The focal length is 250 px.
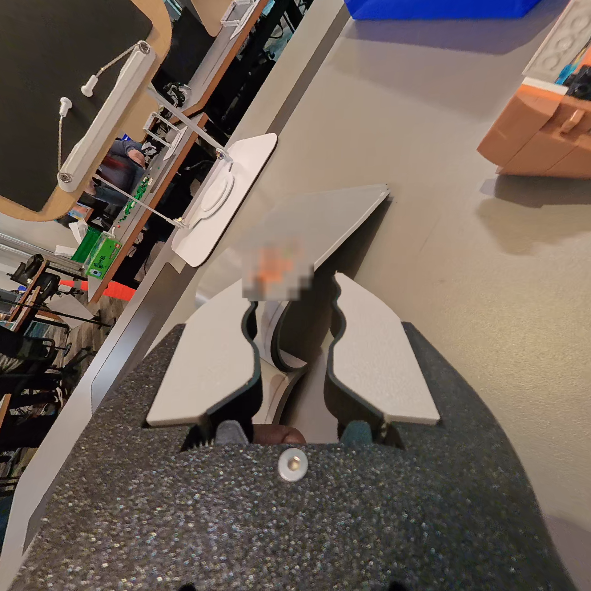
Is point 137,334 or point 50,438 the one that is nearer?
point 137,334

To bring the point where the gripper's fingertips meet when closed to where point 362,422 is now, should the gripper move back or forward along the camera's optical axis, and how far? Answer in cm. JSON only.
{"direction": "back", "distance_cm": 8.4}

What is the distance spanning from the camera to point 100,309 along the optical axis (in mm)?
3985

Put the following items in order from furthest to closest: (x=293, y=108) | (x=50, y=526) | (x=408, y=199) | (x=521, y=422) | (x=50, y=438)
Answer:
(x=50, y=438) → (x=293, y=108) → (x=408, y=199) → (x=521, y=422) → (x=50, y=526)

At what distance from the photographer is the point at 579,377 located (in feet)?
0.321

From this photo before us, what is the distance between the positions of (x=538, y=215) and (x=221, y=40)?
2.247 metres

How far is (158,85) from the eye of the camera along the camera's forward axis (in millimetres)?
1794

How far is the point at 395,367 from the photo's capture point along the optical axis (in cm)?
7.5

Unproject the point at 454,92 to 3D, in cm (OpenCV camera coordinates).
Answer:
(12.2, -15.5, 19.0)

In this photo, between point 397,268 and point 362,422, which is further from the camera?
point 397,268

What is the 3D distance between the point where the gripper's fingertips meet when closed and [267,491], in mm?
108

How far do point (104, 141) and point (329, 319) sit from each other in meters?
0.374

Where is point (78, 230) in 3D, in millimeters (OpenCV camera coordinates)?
(-1350, -407, 1543)

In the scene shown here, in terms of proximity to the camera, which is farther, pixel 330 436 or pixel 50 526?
pixel 330 436

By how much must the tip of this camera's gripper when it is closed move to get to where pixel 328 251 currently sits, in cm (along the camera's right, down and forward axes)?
(2.1, -1.9, 1.4)

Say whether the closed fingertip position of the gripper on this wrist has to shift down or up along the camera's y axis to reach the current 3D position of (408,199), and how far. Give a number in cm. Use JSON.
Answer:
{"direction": "up", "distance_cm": 6.0}

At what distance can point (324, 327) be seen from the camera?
0.596ft

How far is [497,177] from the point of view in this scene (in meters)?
0.146

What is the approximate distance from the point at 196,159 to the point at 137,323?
1.395m

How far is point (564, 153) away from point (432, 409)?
0.129m

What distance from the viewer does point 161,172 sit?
4.830 feet

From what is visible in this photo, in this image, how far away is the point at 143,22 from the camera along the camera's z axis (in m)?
0.314

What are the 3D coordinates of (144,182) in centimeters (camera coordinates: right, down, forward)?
(-102.3, -76.7, 168.1)

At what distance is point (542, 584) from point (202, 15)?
207.6cm

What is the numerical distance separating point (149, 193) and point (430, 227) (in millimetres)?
1688

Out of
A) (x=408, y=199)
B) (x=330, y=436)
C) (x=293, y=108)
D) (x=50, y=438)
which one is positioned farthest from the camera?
(x=50, y=438)

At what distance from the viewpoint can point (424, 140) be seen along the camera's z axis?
0.190 metres
